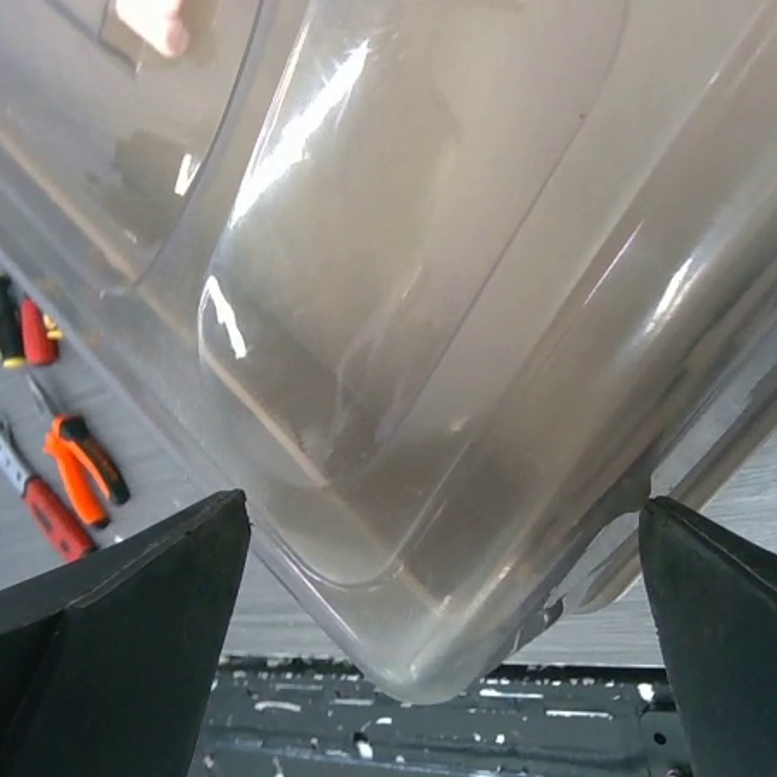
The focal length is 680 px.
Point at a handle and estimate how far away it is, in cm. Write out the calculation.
Location: (76, 491)
Edge pixels: (51, 431), (98, 529)
Span in the image = √((98 − 51)² + (529 − 431)²) = 109 px
True span ≈ 9.3 cm
Distance = focal length × true span ÷ span in the image = 680 × 9.3 ÷ 109 = 58.0 cm
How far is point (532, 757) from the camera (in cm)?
38.8
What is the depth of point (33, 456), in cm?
64.1
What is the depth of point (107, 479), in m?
0.558
